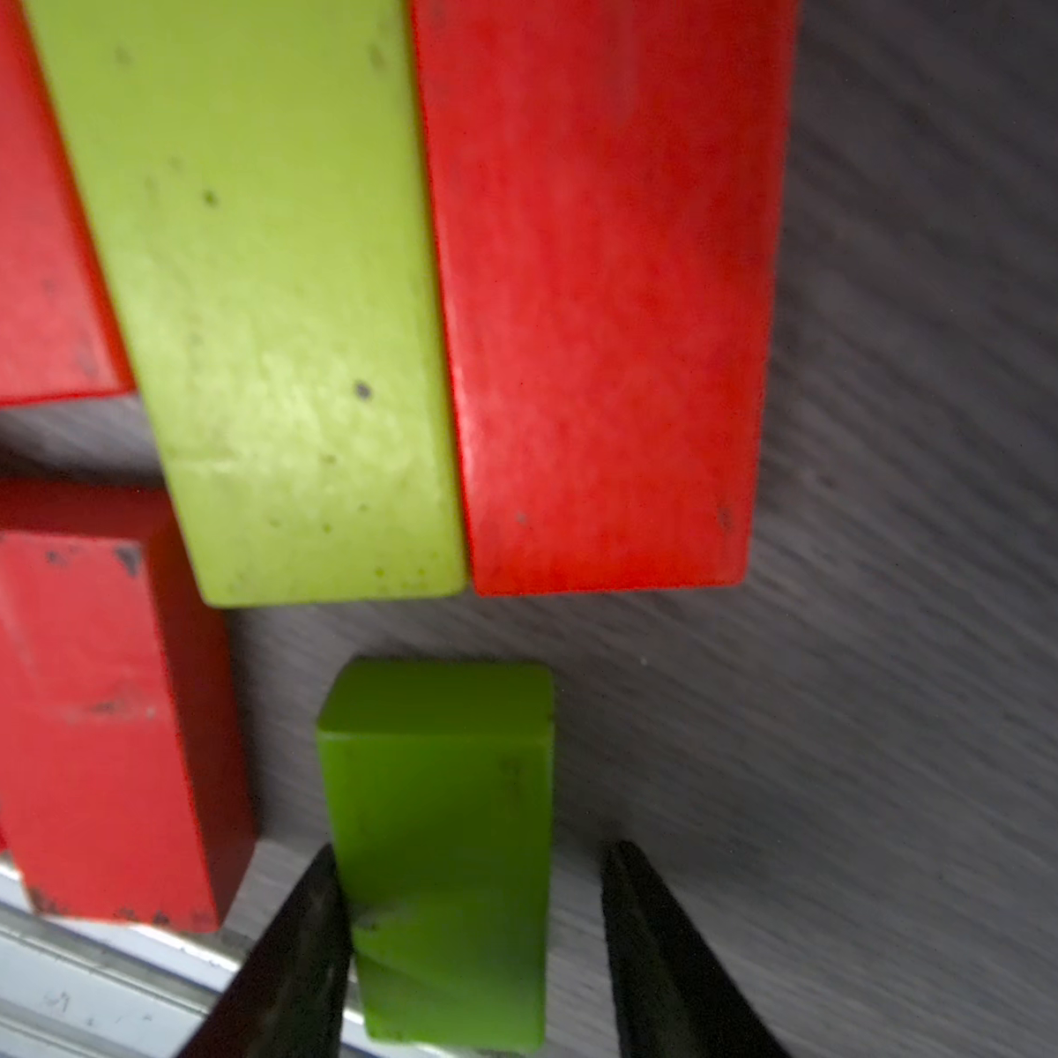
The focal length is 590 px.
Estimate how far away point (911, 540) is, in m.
0.068
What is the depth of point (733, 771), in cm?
8.4
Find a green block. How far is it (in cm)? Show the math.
Position in the image: (438, 806)
Opposite edges: (335, 854), (551, 857)
Size in the image = √((551 - 335)² + (857 - 854)²) = 216 px
True size ≈ 2.9 cm
Depth = focal length · true size / size in the image = 590 · 2.9 / 216 = 7.9 cm
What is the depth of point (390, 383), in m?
0.053
